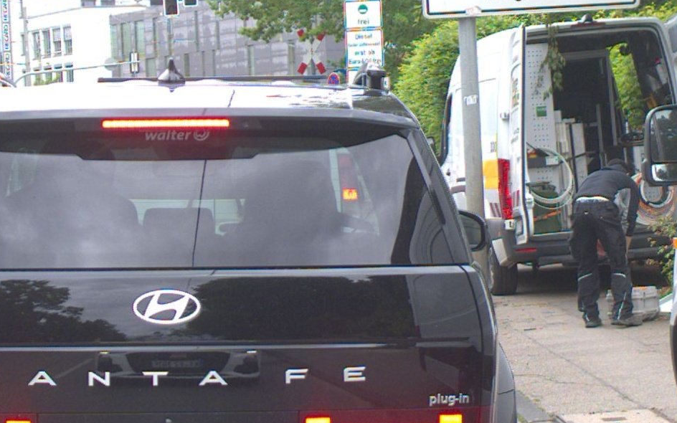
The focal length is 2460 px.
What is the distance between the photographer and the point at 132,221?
7.98 metres

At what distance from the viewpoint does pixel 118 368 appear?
5739 millimetres

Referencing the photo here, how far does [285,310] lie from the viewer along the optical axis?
6.07 meters

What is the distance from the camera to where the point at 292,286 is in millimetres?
6014

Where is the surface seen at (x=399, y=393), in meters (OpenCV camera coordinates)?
(0.15, 0.44, 6.02)

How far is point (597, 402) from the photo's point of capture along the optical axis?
14.5 metres

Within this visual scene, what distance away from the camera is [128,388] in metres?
6.10

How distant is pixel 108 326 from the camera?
6009mm

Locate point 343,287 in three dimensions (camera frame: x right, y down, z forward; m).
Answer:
(0.01, 0.19, 6.11)

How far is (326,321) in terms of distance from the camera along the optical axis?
603 centimetres

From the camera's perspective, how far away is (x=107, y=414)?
239 inches
